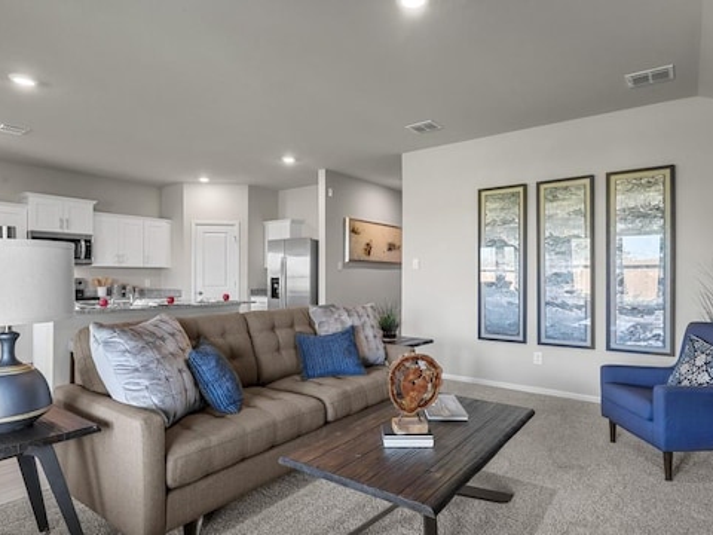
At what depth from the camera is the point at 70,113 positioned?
13.6 ft

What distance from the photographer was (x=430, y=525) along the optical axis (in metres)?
1.62

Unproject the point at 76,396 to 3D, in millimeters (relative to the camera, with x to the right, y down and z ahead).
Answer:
(-1319, 606, 2215)

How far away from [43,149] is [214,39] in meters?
3.72

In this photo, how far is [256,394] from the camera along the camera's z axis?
104 inches

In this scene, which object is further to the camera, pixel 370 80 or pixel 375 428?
pixel 370 80

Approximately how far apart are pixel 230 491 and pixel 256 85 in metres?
2.79

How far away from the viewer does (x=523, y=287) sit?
448 cm

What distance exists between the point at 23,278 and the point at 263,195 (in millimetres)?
6260

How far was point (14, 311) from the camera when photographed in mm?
1666

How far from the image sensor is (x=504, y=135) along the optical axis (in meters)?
4.67

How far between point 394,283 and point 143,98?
16.4 ft

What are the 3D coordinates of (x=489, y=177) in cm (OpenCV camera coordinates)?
(139, -93, 477)

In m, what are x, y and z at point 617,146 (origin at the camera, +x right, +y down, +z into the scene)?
(2.30, -1.07, 4.02)

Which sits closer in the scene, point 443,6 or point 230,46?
point 443,6

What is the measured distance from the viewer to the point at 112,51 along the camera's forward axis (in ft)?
9.73

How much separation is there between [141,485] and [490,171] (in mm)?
4136

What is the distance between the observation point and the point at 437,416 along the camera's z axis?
210cm

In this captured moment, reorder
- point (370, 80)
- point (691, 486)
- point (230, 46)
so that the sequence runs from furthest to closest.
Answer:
point (370, 80) > point (230, 46) > point (691, 486)

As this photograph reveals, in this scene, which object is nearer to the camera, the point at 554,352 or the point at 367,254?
the point at 554,352

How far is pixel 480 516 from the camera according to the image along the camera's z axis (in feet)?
6.99

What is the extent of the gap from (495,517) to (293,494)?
988 mm

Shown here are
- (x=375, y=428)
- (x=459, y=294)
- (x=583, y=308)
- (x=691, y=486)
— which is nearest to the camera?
(x=375, y=428)
